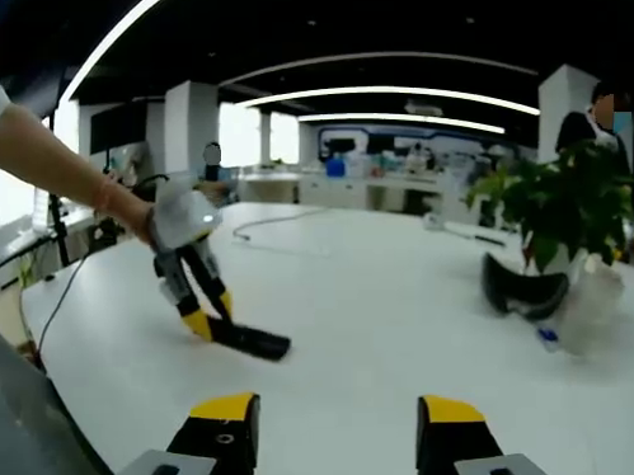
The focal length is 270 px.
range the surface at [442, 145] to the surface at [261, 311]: 5680 millimeters
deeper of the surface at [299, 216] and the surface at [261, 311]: the surface at [299, 216]
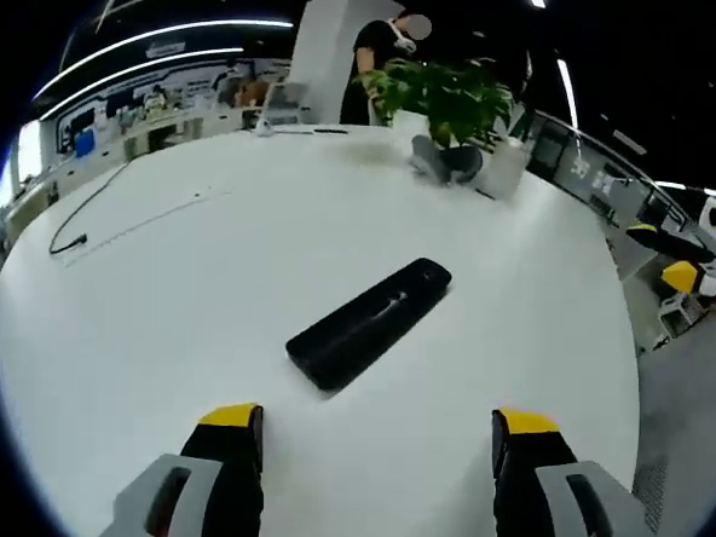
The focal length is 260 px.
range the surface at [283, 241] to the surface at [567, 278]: 383 millimeters
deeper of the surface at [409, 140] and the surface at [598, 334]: the surface at [409, 140]
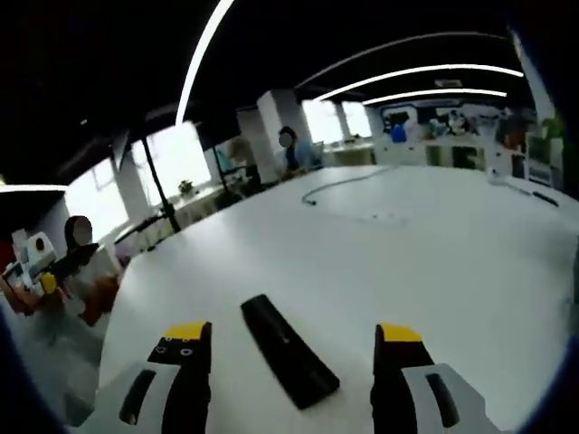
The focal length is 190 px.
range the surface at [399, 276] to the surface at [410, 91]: 6183 millimeters
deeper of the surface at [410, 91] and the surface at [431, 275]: the surface at [410, 91]
